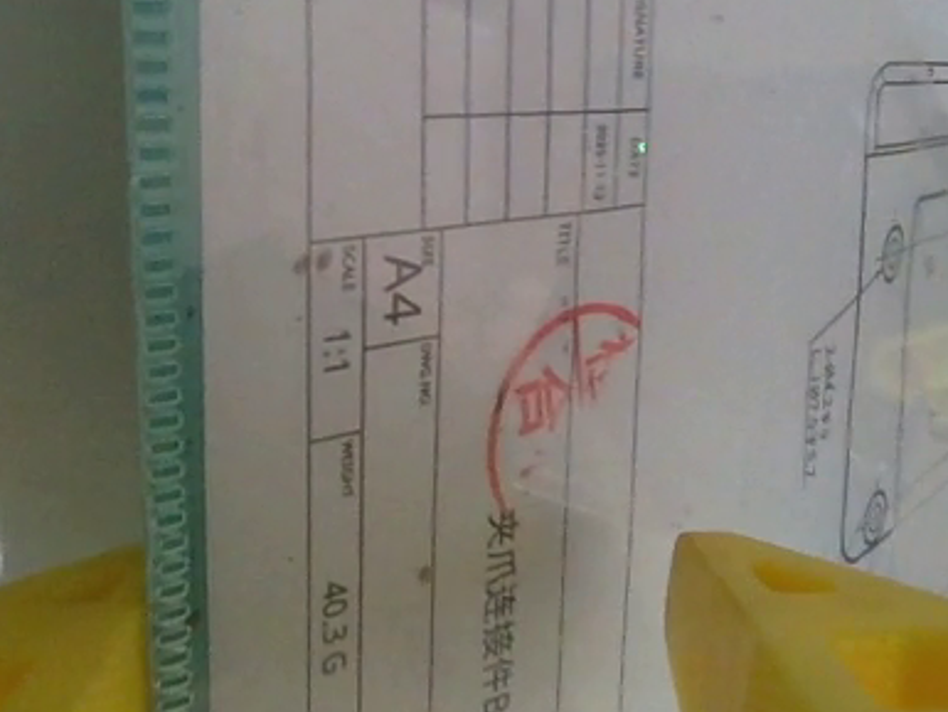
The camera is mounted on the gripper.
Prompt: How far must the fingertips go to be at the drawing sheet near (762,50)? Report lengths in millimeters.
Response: 94

